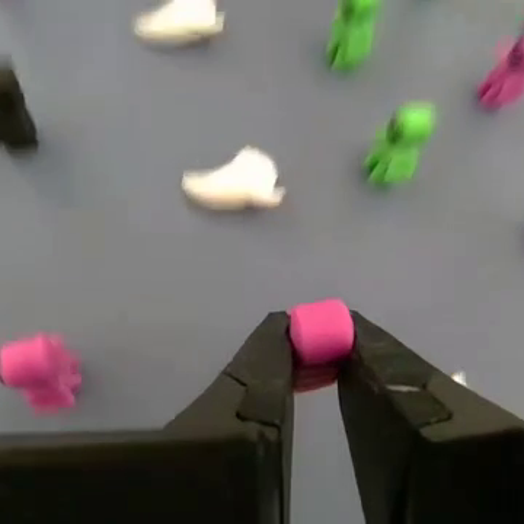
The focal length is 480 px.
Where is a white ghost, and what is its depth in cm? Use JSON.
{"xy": [230, 188], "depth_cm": 15.7}
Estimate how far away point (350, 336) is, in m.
0.090
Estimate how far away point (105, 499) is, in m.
0.036
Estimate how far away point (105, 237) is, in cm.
15.3
